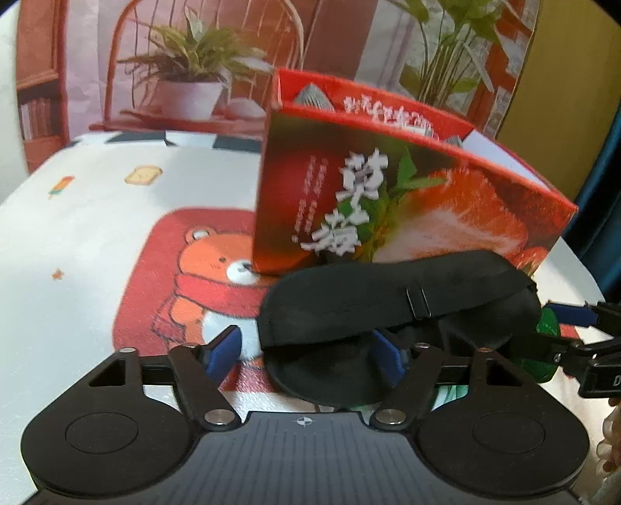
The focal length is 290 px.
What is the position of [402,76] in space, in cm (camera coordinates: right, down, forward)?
(21.0, -38.2, 48.7)

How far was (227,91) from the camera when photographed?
1.636 ft

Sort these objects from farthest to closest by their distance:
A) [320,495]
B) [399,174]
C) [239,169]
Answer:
[239,169] > [399,174] > [320,495]

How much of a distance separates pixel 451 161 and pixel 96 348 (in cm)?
25.9

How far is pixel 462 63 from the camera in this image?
0.45 meters

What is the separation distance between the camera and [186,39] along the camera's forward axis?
1.327 ft

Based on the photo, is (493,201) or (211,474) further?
(493,201)

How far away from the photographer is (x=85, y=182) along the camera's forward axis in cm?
26.9

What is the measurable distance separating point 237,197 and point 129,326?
0.18m

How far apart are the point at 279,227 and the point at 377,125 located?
0.297ft

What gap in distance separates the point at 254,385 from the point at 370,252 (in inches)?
4.85

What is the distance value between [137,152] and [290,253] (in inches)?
12.02

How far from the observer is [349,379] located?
14.8 centimetres

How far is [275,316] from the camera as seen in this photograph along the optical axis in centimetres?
14.7

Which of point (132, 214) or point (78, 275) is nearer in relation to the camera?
point (78, 275)

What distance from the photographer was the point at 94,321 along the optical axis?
0.16m

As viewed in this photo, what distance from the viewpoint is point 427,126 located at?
35.2cm

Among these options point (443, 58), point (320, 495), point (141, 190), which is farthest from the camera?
point (443, 58)

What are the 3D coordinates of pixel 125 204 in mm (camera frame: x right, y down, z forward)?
(-182, -57, 254)

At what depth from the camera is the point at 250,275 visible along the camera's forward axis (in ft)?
0.72

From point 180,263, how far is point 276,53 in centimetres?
46.9

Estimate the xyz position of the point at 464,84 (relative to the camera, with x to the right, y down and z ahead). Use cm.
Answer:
(36.4, -39.2, 48.3)

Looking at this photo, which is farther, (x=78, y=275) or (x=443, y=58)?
(x=443, y=58)
